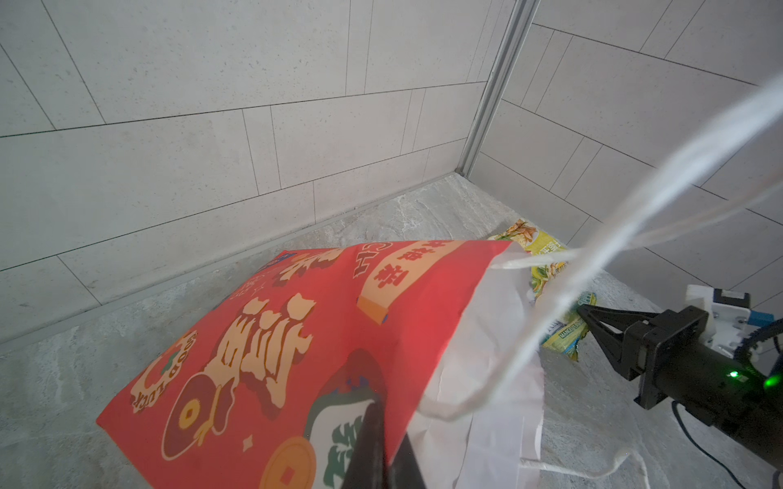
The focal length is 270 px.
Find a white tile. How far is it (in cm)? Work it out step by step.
Location: (91, 184)
Opposite edges: (108, 125), (128, 232)
Span in pixels = sqrt((128 - 108)**2 + (232 - 125)**2) = 109 px
True span ~ 12.1 cm
Distance from the camera = focal length * true span / span in pixels = 270 * 12.1 / 109 = 30.0 cm
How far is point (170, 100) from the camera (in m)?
0.308
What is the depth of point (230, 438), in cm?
12.4
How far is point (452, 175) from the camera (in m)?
0.706
